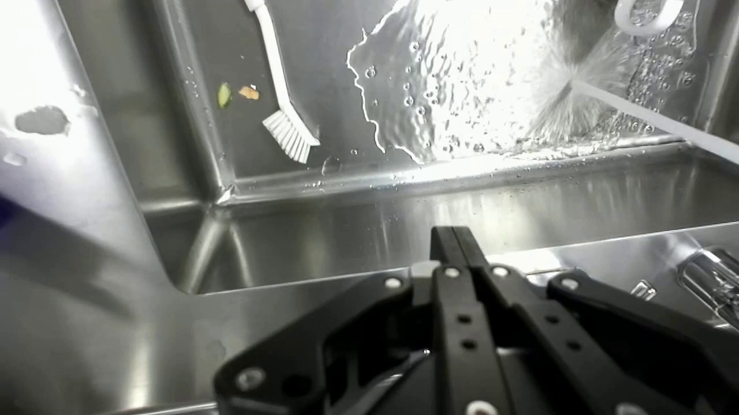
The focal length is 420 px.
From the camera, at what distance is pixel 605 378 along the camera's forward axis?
0.076 metres

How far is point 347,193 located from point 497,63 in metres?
0.222

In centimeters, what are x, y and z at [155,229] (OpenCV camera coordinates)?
(-17.8, 1.6, 34.7)

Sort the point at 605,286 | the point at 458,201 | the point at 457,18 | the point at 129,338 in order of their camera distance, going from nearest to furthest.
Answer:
1. the point at 605,286
2. the point at 129,338
3. the point at 457,18
4. the point at 458,201

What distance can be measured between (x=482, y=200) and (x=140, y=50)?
1.200ft

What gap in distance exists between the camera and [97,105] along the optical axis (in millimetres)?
288

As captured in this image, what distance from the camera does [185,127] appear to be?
43.5 cm

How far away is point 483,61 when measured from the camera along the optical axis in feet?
1.521

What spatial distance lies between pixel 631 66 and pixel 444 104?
0.220m

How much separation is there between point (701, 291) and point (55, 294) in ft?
1.956

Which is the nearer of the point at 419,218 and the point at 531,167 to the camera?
the point at 419,218

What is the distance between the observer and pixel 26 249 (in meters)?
0.333

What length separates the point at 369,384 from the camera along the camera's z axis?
0.374 ft

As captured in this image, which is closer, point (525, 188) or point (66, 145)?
point (66, 145)

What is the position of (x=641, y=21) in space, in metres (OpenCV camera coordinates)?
(0.270, -0.190, 0.427)

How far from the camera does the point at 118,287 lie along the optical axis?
0.359 m

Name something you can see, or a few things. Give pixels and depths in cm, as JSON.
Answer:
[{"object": "sink", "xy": [312, 242], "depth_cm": 43.2}]

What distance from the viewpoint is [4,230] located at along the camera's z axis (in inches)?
12.70
